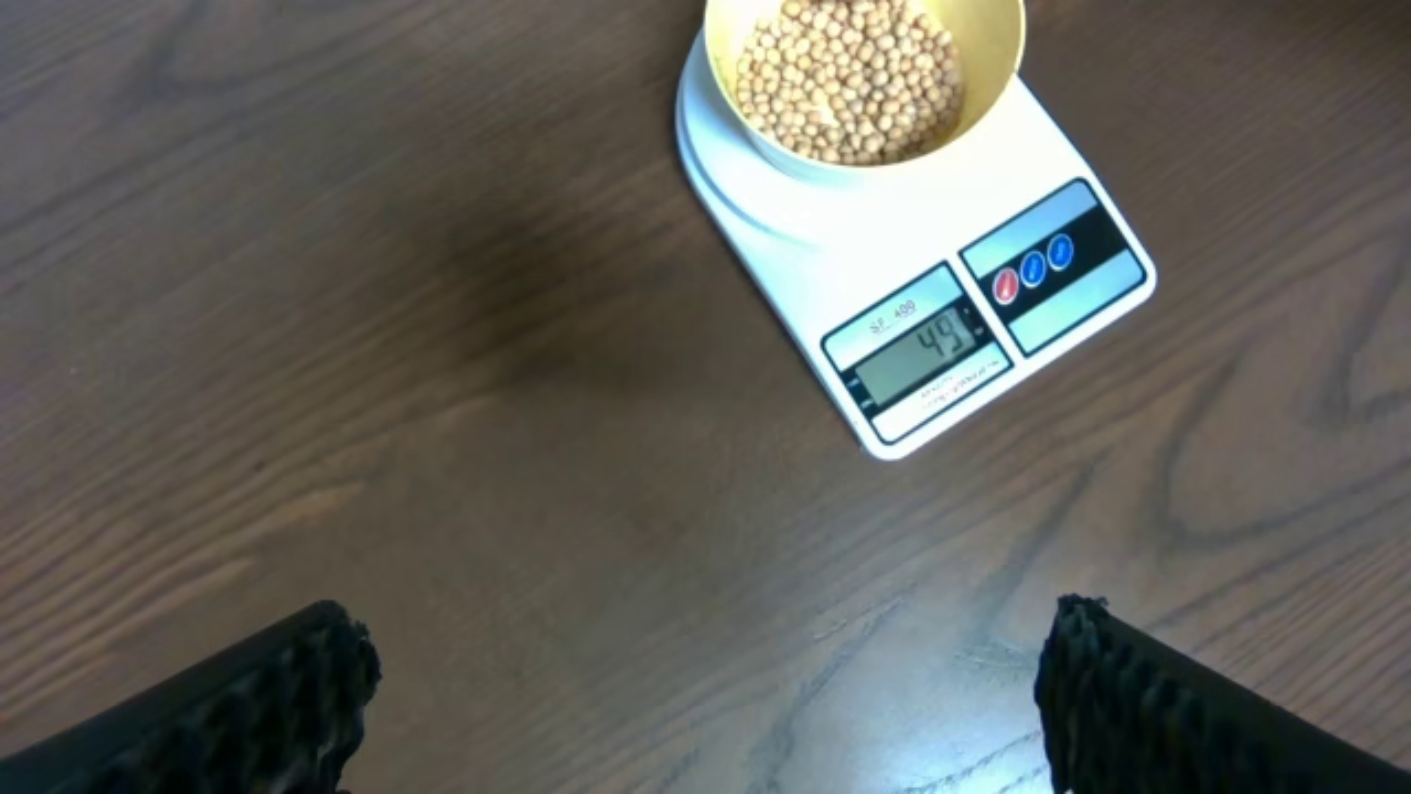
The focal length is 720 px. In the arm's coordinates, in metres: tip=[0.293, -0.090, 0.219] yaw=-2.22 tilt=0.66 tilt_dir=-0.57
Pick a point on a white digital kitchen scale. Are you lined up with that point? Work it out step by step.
White digital kitchen scale: pixel (938, 279)
Going straight down, the gripper lands at: (737, 578)
Offset right in the image ≈ 0.088 m
Offset up in the image ≈ 0.129 m
Image right, in the arm's axes = (cos(yaw), sin(yaw)) = (cos(-2.22), sin(-2.22)) = (-0.605, -0.797)
Image up, in the arm's axes = (-sin(yaw), cos(yaw)) = (0.797, -0.605)
Move = offset right · image right + offset up · image up = 0.088 · (-0.605, -0.797) + 0.129 · (0.797, -0.605) = (0.050, -0.148) m
Goal = tip + move = (0.293, -0.090) + (0.050, -0.148) = (0.343, -0.238) m
Distance to move = √(0.050² + (-0.148)²) = 0.156 m
Lined up (within 0.02 m)? 0.156 ≥ 0.02, so no
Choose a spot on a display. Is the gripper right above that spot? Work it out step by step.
Display: pixel (938, 342)
Going straight down, the gripper lands at: (737, 578)
Offset right in the image ≈ 0.087 m
Offset up in the image ≈ 0.102 m
Image right, in the arm's axes = (cos(yaw), sin(yaw)) = (cos(-2.22), sin(-2.22)) = (-0.605, -0.797)
Image up, in the arm's axes = (-sin(yaw), cos(yaw)) = (0.797, -0.605)
Move = offset right · image right + offset up · image up = 0.087 · (-0.605, -0.797) + 0.102 · (0.797, -0.605) = (0.029, -0.131) m
Goal = tip + move = (0.293, -0.090) + (0.029, -0.131) = (0.322, -0.221) m
Distance to move = √(0.029² + (-0.131)²) = 0.134 m
Lined up (within 0.02 m)? 0.134 ≥ 0.02, so no
